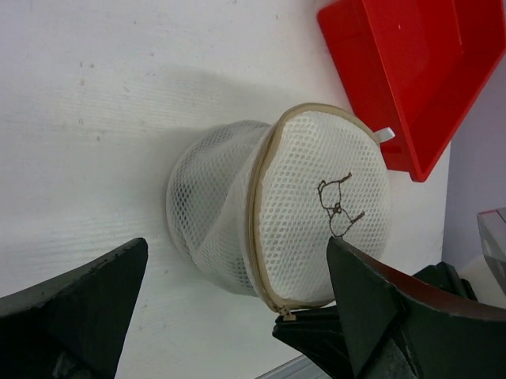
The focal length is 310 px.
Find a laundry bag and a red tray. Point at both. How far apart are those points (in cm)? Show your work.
Laundry bag: pixel (261, 193), depth ≈ 20.4 cm
Red tray: pixel (415, 61), depth ≈ 55.6 cm
Offset across the image ≈ 37.2 cm
Depth offset = 55.6 - 20.4 = 35.2 cm
Distance = sqrt(offset across the image^2 + depth offset^2) = sqrt(37.2^2 + 35.2^2) = 51.2 cm
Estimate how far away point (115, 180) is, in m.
0.265
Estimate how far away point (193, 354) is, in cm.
32.7
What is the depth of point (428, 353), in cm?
6.6
